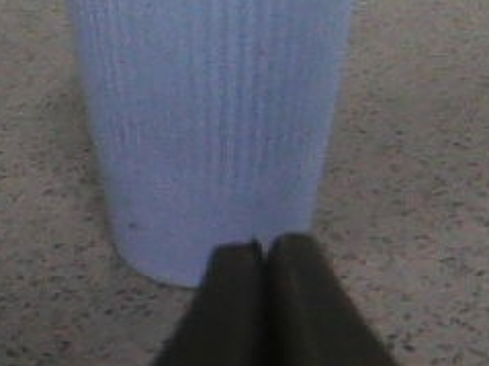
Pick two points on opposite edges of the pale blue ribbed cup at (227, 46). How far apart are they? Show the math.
Actual span ≈ 6.7 cm
Opposite edges: (82, 76), (350, 22)
Span in the image = √((350 − 82)² + (76 − 22)²) = 273 px
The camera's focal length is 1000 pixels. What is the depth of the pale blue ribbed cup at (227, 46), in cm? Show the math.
Depth = focal length × actual span / span in the image = 1000 × 6.7 / 273 = 24.5 cm
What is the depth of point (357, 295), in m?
0.263
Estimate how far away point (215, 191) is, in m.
0.248
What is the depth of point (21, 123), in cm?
35.3
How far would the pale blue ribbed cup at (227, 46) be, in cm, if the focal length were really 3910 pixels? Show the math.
Depth = focal length × actual span / span in the image = 3910 × 6.7 / 273 = 96.0 cm
